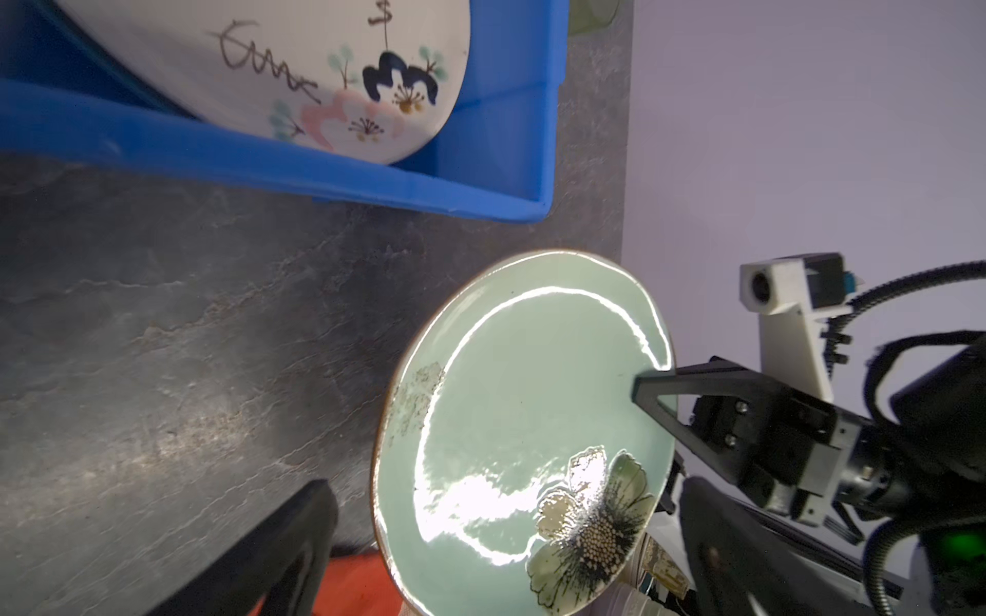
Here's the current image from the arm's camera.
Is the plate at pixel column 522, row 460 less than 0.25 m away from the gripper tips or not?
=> yep
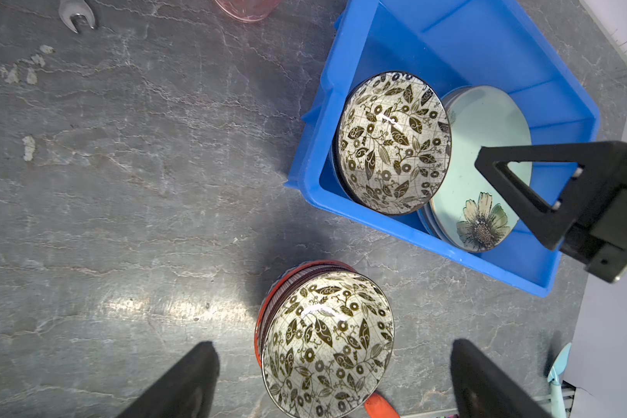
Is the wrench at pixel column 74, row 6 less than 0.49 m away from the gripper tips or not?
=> yep
